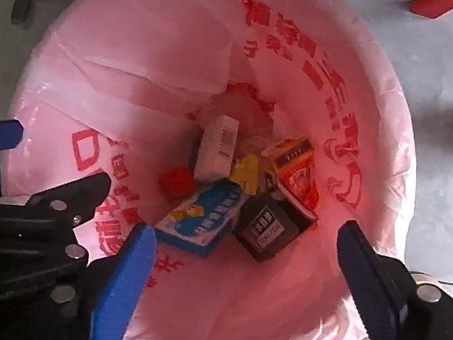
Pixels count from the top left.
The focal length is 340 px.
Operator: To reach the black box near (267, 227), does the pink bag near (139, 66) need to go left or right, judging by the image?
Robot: right
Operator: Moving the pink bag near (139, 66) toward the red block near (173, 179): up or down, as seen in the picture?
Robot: down
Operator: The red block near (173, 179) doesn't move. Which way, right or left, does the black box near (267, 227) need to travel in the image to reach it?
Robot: left
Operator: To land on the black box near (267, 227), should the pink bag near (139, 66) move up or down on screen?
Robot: down
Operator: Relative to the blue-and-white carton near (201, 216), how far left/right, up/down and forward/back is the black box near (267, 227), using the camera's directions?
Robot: right 65 millimetres, down 7 millimetres, back 17 millimetres
